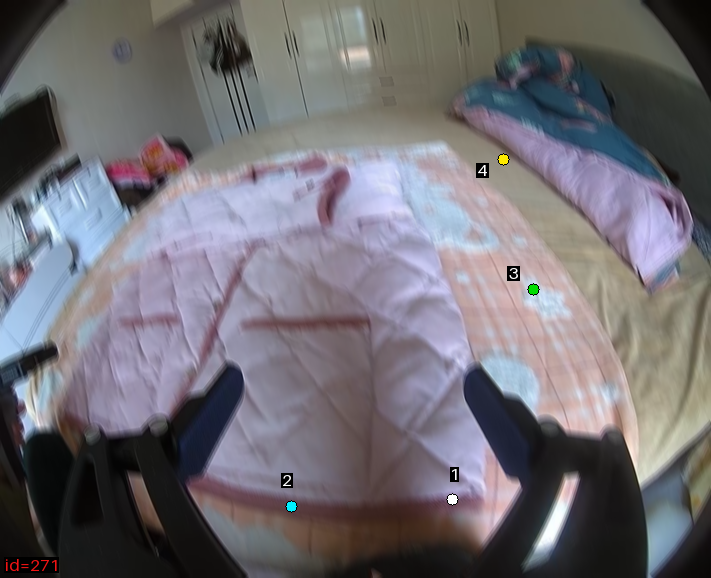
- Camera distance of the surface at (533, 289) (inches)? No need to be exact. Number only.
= 11
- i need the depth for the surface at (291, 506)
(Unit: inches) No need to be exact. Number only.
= 6
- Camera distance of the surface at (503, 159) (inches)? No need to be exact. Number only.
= 25
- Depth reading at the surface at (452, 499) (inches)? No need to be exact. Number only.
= 5
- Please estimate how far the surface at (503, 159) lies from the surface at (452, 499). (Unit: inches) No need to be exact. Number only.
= 32
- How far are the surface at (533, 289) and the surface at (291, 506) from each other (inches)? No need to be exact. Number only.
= 13
